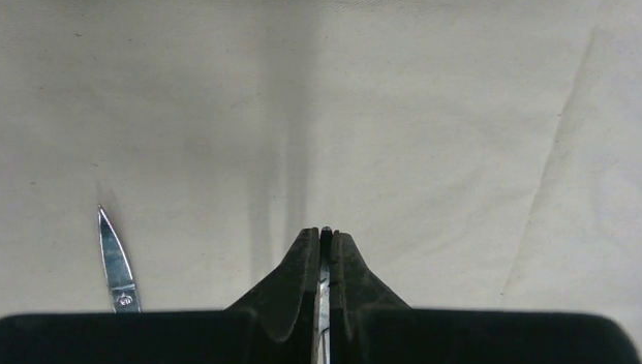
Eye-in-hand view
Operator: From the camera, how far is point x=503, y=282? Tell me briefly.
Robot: 0.234 m or so.
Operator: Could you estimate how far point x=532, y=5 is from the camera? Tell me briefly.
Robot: 0.169 m.
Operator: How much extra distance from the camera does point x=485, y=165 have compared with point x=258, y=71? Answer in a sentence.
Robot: It's 0.042 m deeper.
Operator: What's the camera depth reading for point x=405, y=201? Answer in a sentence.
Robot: It's 0.195 m away.
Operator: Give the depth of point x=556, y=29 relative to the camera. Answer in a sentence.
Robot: I'd say 0.176 m.
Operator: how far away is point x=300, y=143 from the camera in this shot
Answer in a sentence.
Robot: I'd estimate 0.170 m.
